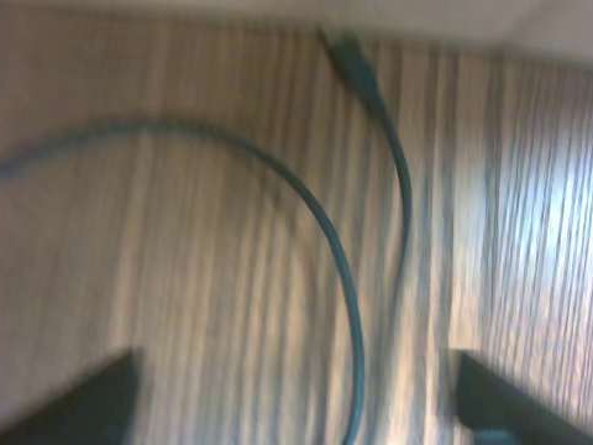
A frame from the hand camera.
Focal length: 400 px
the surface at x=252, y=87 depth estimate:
17.4 cm
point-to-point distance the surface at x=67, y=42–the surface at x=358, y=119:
13.4 cm
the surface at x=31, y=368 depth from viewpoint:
16.5 cm
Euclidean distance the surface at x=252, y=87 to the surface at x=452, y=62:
8.7 cm
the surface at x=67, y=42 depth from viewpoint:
17.9 cm
